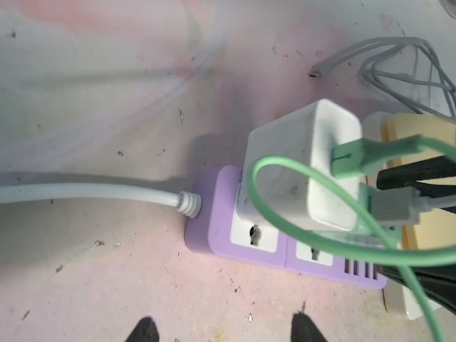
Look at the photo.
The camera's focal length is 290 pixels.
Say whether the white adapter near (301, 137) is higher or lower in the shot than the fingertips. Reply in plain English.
The white adapter near (301, 137) is higher in the shot.
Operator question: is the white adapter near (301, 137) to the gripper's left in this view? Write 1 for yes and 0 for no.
0
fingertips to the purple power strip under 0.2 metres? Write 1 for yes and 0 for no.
1
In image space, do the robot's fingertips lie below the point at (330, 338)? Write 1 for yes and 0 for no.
0.
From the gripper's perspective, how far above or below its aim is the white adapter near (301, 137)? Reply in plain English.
That's 0.03 metres up, gripper frame.
